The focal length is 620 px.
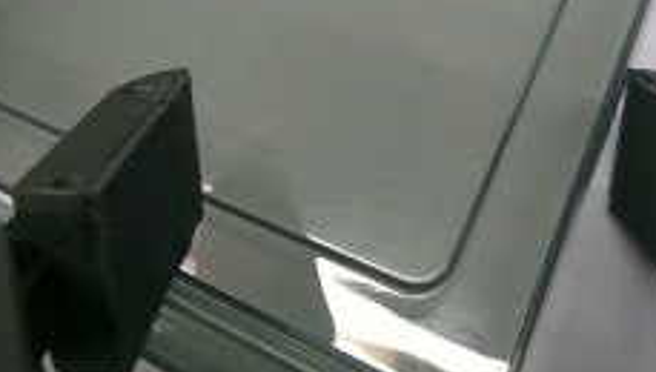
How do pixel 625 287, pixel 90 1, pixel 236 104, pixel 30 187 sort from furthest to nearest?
pixel 90 1 → pixel 236 104 → pixel 625 287 → pixel 30 187

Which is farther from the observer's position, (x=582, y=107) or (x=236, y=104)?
(x=236, y=104)

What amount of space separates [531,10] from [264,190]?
2.44 inches

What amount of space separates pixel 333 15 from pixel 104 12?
60 millimetres

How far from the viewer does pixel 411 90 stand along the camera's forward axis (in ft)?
0.39

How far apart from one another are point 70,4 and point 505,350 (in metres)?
0.13

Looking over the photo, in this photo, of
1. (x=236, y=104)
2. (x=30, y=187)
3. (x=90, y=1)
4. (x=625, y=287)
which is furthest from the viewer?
(x=90, y=1)

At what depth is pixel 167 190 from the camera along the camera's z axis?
0.09m

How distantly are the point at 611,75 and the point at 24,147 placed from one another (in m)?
0.12

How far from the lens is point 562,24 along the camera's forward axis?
0.366 feet

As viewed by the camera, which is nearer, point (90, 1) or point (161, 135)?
point (161, 135)

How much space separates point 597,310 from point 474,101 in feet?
0.14

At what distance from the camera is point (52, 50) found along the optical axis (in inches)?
5.92

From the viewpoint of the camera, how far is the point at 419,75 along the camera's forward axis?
0.12m

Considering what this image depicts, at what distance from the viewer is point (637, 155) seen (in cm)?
8.6

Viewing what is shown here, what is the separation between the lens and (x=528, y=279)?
0.10m

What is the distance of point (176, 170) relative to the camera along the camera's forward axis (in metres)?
0.09

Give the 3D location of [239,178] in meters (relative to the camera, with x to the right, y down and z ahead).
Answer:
(-0.017, -0.002, 0.125)

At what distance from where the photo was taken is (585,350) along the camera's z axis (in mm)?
100

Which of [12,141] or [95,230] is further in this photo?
[12,141]

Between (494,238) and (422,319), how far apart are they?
0.02 m

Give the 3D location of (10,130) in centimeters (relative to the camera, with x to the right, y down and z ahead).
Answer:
(-7.0, -1.3, 14.1)

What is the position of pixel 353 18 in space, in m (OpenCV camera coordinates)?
(0.005, -0.035, 0.128)
